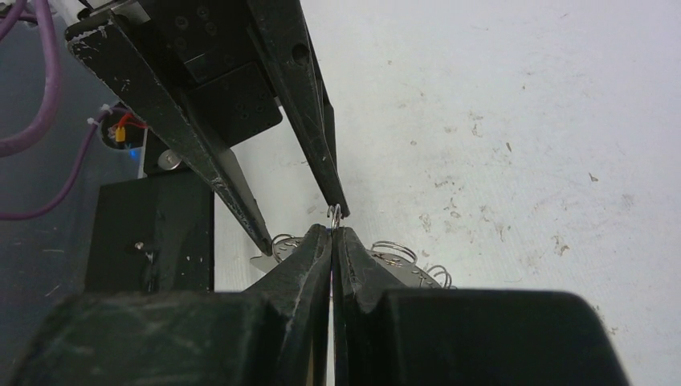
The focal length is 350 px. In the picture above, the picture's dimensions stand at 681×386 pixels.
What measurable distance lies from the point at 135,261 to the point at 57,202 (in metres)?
0.140

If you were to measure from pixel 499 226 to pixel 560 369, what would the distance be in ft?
1.192

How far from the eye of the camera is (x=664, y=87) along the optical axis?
1.407 ft

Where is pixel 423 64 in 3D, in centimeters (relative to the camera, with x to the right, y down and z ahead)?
(11.7, -17.3, 47.3)

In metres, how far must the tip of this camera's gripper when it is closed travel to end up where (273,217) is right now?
0.243

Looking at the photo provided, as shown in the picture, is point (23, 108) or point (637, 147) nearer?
point (637, 147)

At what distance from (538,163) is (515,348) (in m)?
0.420

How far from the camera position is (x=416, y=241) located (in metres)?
0.359

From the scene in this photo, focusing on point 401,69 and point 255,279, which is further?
point 401,69

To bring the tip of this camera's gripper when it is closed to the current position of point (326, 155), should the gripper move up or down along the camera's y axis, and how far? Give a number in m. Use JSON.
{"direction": "up", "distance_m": 0.036}

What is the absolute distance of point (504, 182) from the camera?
383 millimetres

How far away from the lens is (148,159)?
0.423 metres

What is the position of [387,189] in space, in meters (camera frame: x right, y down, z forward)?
(0.055, -0.003, 0.389)

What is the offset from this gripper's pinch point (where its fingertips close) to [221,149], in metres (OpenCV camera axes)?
(-0.055, -0.039, 0.025)

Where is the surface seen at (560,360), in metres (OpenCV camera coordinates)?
(0.019, 0.015, 0.030)

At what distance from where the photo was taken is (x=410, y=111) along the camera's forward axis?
0.438 meters

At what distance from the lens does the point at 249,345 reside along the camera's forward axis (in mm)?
36

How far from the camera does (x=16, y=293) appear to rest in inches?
14.27

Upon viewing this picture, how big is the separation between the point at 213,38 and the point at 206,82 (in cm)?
2.3

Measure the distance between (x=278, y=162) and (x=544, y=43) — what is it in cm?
40.0

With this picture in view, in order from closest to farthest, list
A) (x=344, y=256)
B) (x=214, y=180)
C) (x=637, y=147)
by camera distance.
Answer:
(x=344, y=256) → (x=214, y=180) → (x=637, y=147)

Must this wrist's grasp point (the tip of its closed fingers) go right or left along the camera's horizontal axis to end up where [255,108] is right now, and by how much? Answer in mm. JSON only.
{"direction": "left", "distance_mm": 44}

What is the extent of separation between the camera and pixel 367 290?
0.080 m

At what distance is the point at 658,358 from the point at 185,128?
409 mm

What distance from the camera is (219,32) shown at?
0.157m

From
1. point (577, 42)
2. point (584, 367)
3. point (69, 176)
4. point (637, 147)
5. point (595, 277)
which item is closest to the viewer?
point (584, 367)

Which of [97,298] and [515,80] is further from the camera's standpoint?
[515,80]
